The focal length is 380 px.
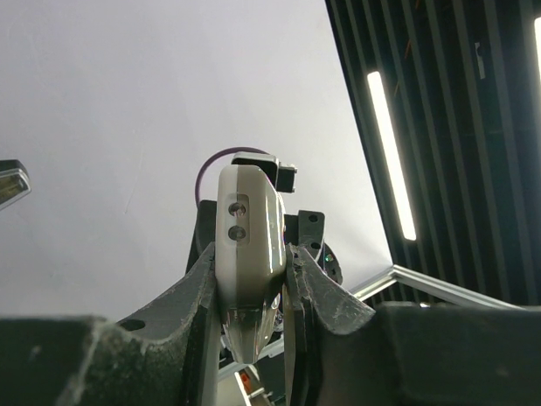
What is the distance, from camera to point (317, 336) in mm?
68

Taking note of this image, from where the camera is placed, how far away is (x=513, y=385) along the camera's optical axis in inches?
1.23

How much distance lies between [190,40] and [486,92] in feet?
6.428

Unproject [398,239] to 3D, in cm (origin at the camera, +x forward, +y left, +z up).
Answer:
(306.4, -103.0, -29.4)

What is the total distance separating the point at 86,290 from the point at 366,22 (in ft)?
8.355

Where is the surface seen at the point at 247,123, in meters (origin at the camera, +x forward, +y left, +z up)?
(0.861, 0.053, 0.180)

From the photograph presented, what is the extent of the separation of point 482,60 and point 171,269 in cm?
212.3

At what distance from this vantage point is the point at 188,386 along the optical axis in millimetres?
67

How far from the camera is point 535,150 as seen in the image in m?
2.072

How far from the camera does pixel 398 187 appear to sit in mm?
2802

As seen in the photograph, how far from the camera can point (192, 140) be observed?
81.5 cm

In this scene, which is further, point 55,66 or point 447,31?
point 447,31

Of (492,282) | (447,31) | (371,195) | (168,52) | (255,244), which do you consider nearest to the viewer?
(255,244)

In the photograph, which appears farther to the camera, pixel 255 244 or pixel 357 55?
pixel 357 55

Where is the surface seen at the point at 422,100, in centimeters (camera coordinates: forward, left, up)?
(246.0, -98.6, 66.7)

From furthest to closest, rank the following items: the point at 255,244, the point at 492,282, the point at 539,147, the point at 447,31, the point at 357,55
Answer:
1. the point at 357,55
2. the point at 492,282
3. the point at 447,31
4. the point at 539,147
5. the point at 255,244

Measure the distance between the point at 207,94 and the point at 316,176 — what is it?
330mm

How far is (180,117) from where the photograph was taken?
2.620 ft

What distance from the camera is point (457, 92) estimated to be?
226.6 cm

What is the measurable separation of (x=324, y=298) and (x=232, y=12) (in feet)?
2.806

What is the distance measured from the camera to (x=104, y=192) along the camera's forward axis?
0.752m

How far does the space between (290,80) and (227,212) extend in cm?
83.1

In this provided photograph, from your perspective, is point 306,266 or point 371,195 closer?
point 306,266
